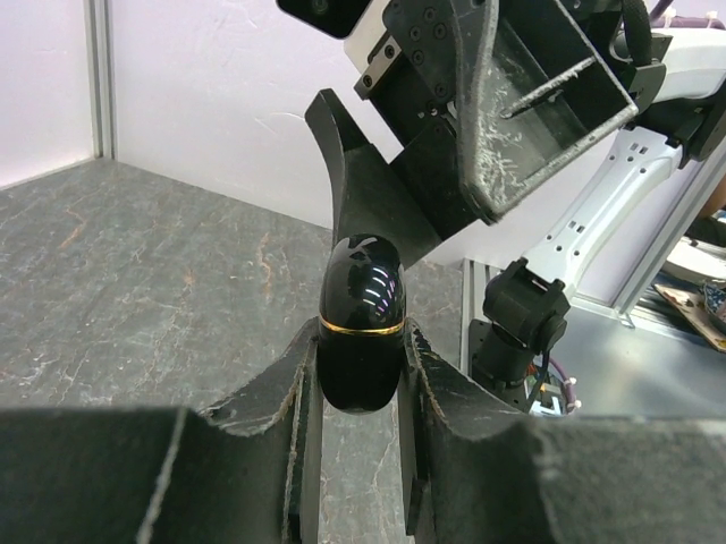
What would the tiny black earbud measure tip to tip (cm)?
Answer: 4.8 centimeters.
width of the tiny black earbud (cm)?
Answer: 2.2 centimeters.
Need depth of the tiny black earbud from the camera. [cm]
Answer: 10.6 centimeters.
